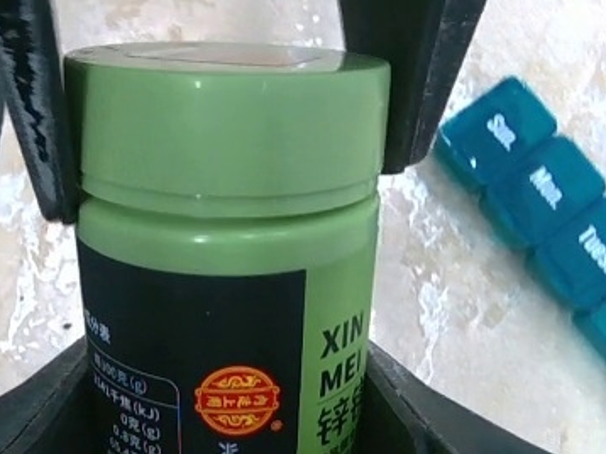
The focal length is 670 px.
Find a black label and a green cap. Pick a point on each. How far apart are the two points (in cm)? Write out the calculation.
Black label: pixel (193, 354), depth ≈ 9.5 cm
Green cap: pixel (190, 129), depth ≈ 8.2 cm
Gap across the image ≈ 2.9 cm
Depth gap = 9.5 − 8.2 = 1.3 cm
Straight-line distance = √(gap across the image² + depth gap²) = √(2.9² + 1.3²) = 3.2 cm
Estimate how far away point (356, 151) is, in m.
0.091
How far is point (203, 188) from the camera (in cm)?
8.5
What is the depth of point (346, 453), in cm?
11.3
